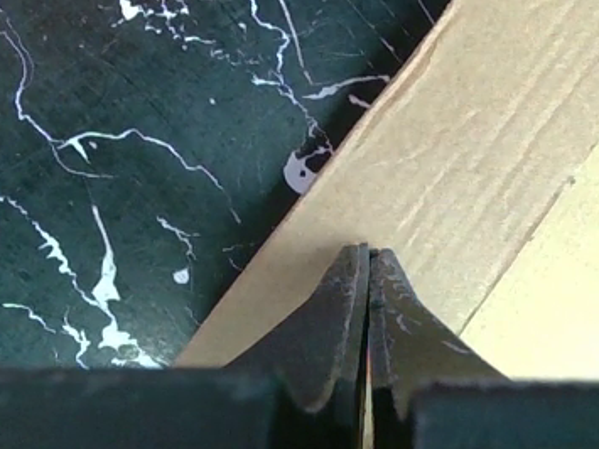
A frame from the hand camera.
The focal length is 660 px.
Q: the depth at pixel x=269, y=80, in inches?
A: Somewhere near 9.5 inches.
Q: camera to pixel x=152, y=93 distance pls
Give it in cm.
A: It's about 24.0 centimetres away.
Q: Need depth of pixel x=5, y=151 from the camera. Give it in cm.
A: It's about 23.8 centimetres away.
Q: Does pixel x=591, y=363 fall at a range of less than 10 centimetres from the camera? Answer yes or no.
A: No
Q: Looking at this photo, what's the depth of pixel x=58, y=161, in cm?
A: About 23.9 centimetres from the camera.
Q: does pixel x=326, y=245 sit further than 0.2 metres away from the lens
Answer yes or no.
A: No
